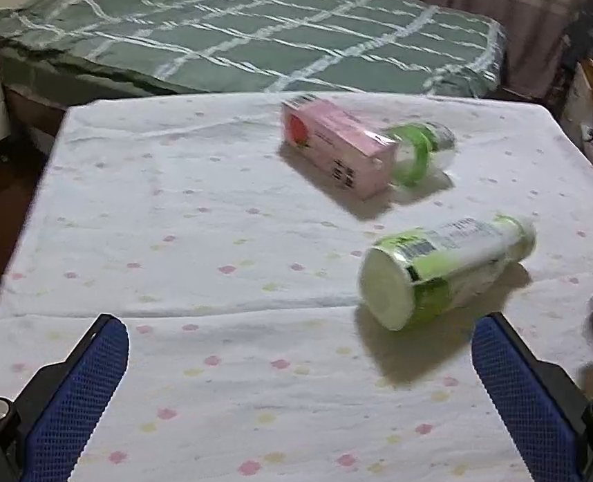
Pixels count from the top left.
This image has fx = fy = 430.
(1) is point 448,102 behind point 581,54 depth-wise
Solution: No.
(2) What's the range from the camera to point 424,7? Reply in plain English.
Solution: I'd estimate 1939mm.
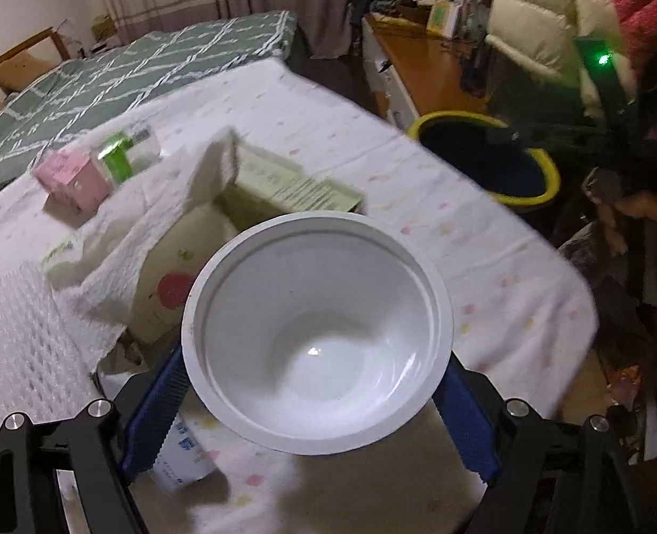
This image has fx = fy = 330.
(3) is point 528,279 behind point 163,261 depth-wise
Solution: Yes.
(4) What's the range from the camera to point 420,34? Reply in plain English.
Solution: I'd estimate 1316mm.
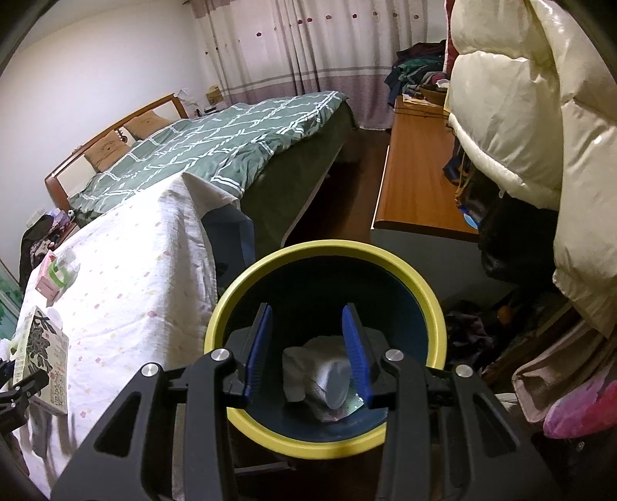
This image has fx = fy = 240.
(5) is point 130,147 behind point 415,94 depth-wise
Solution: Yes.
(6) What's the range from the camera to point 159,144? Reply in plain English.
Solution: I'd estimate 1793mm.
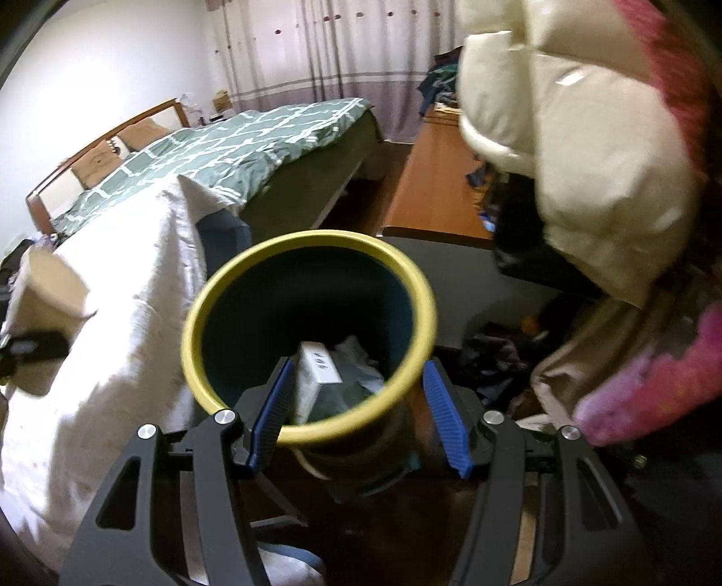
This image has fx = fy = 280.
(7) is point 317,520 behind point 576,212 depth-wise
Solution: Yes.
(8) What's the range from the camera to point 274,505? Reply in plain English.
Solution: I'd estimate 571mm.
